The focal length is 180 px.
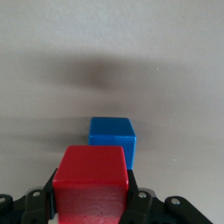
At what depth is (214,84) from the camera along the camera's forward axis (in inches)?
8.79

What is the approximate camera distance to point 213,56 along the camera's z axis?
8.32 inches

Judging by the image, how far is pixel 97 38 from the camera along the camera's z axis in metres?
0.196

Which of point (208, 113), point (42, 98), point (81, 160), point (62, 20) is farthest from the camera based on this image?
point (208, 113)

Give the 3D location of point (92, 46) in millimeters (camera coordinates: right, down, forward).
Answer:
(-22, -72, 199)

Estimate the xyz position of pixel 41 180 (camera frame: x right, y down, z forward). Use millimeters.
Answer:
(-102, 99, 256)

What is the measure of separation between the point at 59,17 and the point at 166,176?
0.820 feet

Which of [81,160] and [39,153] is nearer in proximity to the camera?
[81,160]

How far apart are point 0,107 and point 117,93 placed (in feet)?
0.473

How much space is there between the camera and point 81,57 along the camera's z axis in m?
0.202

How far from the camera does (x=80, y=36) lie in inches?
7.64

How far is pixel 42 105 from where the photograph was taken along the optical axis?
218 mm

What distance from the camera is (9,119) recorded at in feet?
0.726

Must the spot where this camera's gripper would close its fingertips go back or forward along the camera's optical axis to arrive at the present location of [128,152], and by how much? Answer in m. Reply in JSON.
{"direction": "forward", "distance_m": 0.030}

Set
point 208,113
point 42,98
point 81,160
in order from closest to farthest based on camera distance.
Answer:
point 81,160, point 42,98, point 208,113

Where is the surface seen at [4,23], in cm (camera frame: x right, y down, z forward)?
(-11.2, -9.3, 18.4)

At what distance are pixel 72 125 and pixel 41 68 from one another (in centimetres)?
7.8

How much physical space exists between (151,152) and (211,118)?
0.090 m

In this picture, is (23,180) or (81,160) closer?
(81,160)

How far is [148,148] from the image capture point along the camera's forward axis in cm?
24.9

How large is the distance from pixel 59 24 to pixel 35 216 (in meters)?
0.178

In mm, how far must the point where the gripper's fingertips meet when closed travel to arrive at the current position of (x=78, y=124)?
85

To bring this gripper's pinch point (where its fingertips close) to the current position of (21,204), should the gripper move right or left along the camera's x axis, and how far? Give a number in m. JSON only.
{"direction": "left", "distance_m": 0.042}

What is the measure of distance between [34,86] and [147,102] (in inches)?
5.40

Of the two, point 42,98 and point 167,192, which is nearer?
point 42,98

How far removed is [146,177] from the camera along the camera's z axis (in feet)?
0.875

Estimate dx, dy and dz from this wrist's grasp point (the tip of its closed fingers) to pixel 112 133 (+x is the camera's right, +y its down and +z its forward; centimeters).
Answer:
(1.5, -3.8, 2.8)
